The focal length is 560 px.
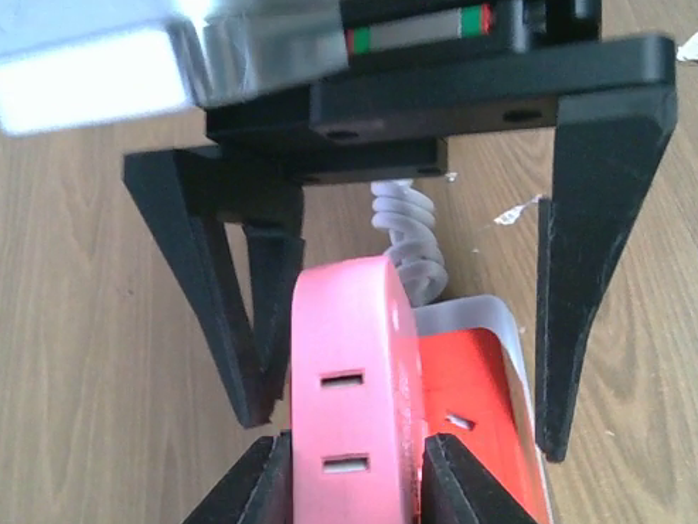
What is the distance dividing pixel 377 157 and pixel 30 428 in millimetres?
266

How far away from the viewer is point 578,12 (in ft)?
0.33

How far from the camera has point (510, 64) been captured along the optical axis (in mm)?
103

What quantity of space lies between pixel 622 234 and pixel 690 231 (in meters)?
0.14

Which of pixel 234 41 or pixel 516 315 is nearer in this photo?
pixel 234 41

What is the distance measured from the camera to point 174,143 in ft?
1.16

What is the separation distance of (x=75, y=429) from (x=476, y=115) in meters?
0.28

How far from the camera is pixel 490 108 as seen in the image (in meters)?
0.11

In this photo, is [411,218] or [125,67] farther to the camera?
[411,218]

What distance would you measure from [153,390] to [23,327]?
0.12 metres

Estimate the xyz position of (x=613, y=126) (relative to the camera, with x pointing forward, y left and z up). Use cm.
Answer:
(9.6, -4.6, 2.4)

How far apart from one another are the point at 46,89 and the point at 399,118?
0.07 m

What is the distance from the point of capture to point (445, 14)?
108 millimetres

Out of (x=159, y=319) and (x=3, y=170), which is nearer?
(x=159, y=319)

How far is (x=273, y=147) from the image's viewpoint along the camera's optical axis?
0.15m

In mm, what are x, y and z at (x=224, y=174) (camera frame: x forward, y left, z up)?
(147, 33, 23)

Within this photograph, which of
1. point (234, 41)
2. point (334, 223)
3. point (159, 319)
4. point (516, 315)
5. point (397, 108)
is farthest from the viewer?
point (159, 319)

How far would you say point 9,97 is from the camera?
74mm

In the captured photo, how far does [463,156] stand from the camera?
26.8cm

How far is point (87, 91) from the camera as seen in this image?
0.229 ft

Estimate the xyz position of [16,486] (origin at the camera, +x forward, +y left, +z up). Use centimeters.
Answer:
(29.5, 17.9, -12.1)

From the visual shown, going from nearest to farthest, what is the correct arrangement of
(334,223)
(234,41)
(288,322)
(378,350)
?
(234,41) → (378,350) → (288,322) → (334,223)

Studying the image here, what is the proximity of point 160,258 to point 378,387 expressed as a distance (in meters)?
0.26
